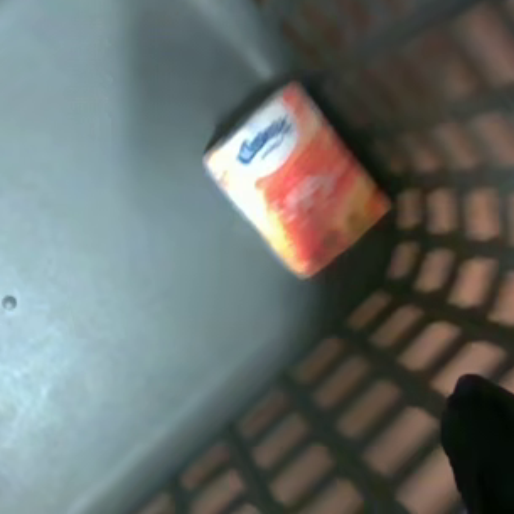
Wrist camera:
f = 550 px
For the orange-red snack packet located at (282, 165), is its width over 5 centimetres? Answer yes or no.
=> yes
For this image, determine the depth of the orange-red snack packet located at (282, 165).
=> It's roughly 24.3 centimetres from the lens.
